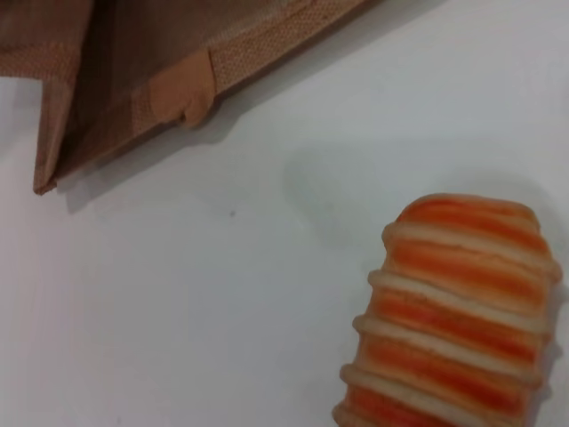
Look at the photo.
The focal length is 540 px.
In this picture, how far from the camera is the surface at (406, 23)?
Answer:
Roughly 27.4 centimeters
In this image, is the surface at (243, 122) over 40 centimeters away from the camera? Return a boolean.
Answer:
False
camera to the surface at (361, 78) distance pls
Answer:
Roughly 27.3 centimeters
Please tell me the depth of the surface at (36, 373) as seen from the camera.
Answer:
Roughly 28.5 centimeters
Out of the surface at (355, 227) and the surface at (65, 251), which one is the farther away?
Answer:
The surface at (65, 251)
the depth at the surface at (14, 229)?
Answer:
Roughly 33.1 centimeters
